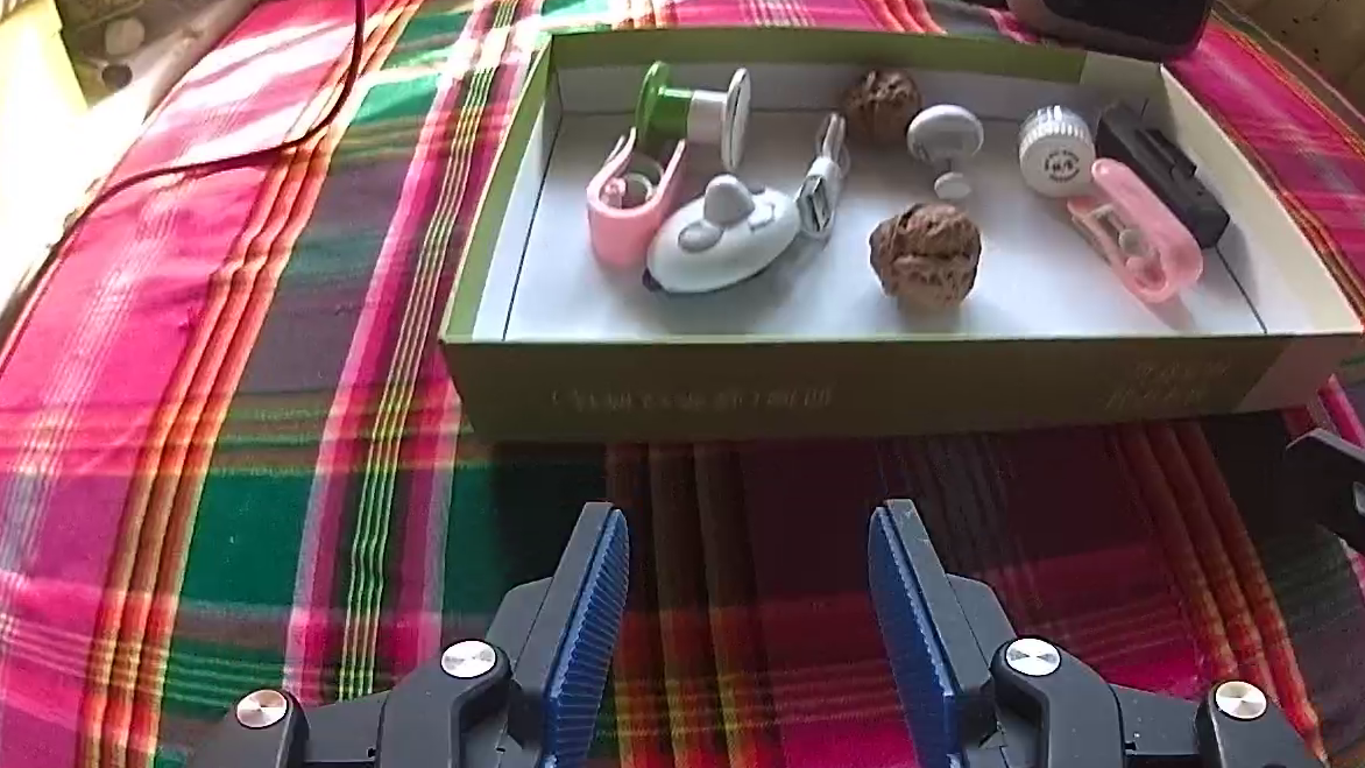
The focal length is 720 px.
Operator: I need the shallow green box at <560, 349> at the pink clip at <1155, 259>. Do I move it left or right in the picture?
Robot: right
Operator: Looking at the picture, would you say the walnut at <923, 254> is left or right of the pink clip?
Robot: left
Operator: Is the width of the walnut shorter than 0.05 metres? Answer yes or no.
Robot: yes
